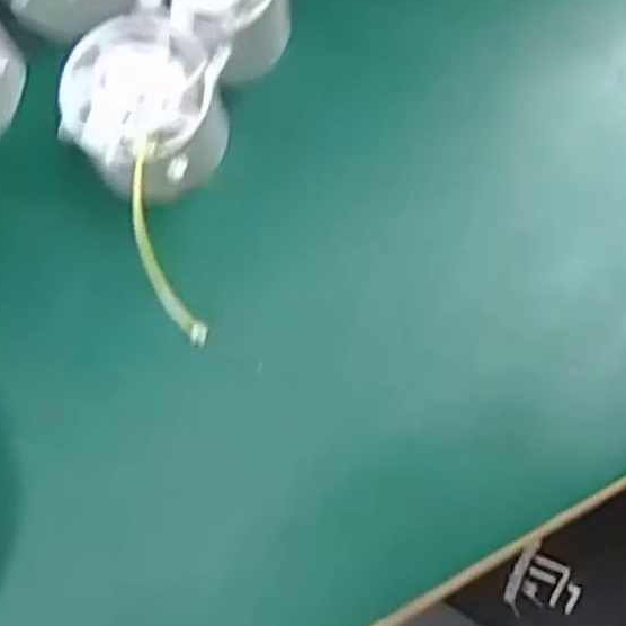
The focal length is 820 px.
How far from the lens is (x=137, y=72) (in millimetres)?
290

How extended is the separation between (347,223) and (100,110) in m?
0.14

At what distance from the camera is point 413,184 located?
0.40 meters

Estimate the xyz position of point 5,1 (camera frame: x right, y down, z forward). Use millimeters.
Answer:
(-109, -110, 312)

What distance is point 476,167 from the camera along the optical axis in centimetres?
40.4

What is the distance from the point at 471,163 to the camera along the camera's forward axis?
1.325 ft

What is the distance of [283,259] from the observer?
1.256 ft

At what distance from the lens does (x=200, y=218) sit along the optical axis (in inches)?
14.50

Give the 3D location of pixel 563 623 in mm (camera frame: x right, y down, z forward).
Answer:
(138, 171, 432)

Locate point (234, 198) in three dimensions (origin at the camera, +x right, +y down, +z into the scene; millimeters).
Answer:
(-33, -50, 372)

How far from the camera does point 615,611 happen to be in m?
0.42

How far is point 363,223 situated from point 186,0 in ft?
0.44

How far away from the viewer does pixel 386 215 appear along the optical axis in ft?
1.30

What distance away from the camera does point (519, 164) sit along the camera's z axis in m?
0.41
